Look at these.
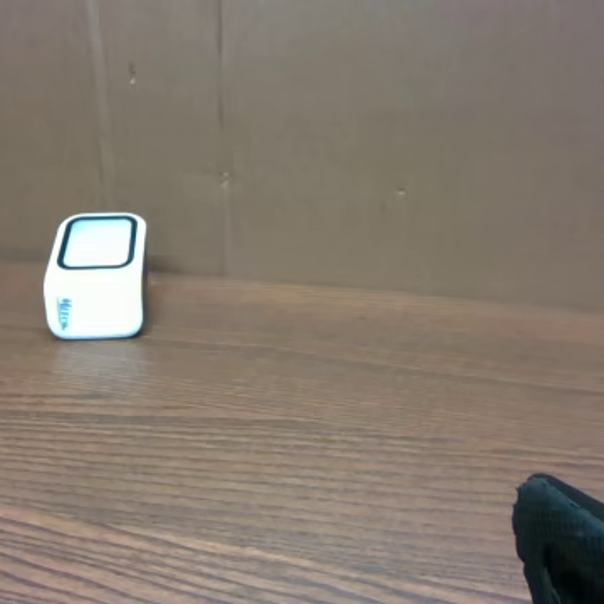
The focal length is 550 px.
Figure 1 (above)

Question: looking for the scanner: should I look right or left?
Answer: Left.

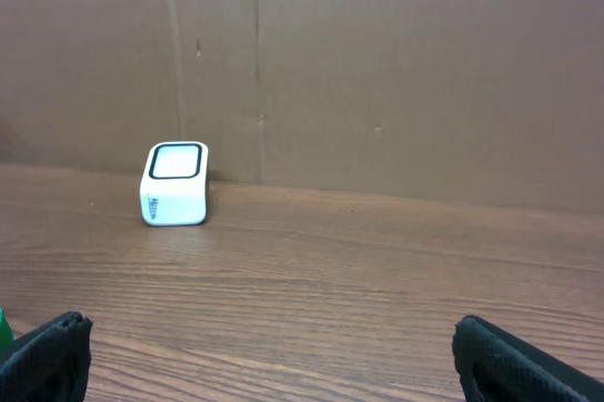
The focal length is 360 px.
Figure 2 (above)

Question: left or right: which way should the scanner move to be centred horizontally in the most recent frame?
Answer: Right.

